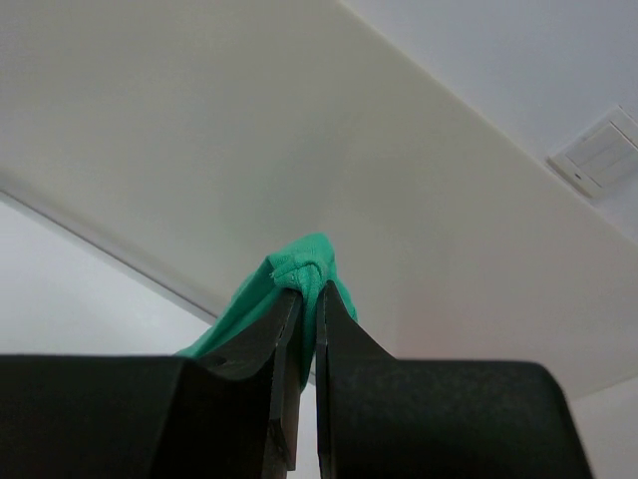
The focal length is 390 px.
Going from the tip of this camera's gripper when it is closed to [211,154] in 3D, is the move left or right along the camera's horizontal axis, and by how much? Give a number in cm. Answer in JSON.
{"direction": "left", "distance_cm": 15.5}

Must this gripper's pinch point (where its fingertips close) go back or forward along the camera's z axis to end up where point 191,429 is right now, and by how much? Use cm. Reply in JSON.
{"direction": "back", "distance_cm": 11.4}

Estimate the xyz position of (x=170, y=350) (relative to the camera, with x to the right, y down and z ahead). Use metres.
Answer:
(-0.263, 0.190, 0.651)

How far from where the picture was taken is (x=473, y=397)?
1.25 inches

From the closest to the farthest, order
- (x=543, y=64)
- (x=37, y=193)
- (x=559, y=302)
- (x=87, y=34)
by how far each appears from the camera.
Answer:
1. (x=543, y=64)
2. (x=87, y=34)
3. (x=559, y=302)
4. (x=37, y=193)

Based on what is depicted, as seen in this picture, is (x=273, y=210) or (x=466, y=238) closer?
(x=466, y=238)

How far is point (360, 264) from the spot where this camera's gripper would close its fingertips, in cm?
46.0

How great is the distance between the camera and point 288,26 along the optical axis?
0.425 meters

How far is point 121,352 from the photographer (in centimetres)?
60.4

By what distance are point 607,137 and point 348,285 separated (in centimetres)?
39.8

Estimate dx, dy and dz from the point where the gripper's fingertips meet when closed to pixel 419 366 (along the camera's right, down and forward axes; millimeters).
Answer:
(14, -8, -116)

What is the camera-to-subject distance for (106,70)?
1.636 feet

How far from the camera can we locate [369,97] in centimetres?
45.3

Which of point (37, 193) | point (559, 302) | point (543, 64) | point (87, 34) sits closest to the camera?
point (543, 64)

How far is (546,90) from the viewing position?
0.435 m

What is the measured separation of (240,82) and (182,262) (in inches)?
13.87

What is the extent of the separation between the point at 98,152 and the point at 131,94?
0.125 metres

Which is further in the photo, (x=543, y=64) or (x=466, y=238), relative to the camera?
(x=466, y=238)

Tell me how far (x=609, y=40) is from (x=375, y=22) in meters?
0.241

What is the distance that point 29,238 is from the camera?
631mm

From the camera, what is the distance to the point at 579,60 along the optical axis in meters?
0.412

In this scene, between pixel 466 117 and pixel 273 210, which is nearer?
pixel 466 117

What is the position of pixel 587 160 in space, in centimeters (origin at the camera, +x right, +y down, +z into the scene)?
(31.2, -9.2, 46.5)

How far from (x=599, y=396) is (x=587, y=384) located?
23mm

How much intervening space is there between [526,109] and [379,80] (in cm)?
17.6

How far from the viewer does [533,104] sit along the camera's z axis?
1.464ft

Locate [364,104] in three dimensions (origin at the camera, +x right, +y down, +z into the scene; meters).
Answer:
(0.043, -0.155, 0.459)
